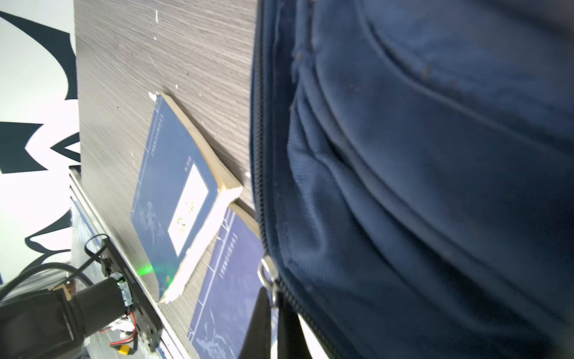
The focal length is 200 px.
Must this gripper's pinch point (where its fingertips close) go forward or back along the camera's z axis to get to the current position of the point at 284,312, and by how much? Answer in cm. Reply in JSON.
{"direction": "back", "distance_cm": 2.1}

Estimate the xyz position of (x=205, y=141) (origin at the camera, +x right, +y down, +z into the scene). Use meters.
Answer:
(-0.064, -0.033, 0.181)

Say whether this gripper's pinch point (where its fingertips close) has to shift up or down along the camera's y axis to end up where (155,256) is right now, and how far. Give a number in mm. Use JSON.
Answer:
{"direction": "down", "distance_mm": 37}

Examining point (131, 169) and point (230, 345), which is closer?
point (230, 345)

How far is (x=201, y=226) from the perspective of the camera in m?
0.172

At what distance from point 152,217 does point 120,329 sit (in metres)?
0.272

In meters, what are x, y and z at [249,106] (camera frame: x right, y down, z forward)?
(-0.020, -0.053, 0.151)

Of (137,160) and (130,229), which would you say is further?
(130,229)

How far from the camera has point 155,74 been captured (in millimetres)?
216

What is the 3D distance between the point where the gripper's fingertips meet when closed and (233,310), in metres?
0.106

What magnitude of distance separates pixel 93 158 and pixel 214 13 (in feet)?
1.218

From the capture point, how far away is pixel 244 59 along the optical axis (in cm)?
14.7

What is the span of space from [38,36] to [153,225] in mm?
402

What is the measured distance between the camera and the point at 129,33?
233 mm

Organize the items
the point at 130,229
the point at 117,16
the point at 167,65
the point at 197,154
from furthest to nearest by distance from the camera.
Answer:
1. the point at 130,229
2. the point at 117,16
3. the point at 167,65
4. the point at 197,154

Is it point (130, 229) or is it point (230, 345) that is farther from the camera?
point (130, 229)

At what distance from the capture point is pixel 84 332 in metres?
0.283

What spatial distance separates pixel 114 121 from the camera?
0.970 feet

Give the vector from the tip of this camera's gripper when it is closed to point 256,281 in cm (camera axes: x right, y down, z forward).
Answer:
(-1.4, 2.1, 5.9)

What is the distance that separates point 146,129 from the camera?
24.4 cm

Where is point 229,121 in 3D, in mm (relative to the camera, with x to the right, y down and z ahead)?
(-39, -46, 166)

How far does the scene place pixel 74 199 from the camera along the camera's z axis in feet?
1.594

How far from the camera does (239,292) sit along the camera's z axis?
0.556 ft

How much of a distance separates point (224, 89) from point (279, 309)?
15.1cm

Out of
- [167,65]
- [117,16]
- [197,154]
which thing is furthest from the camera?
[117,16]

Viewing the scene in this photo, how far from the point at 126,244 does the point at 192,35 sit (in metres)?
0.330

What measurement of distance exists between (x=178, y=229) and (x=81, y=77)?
1.156 ft
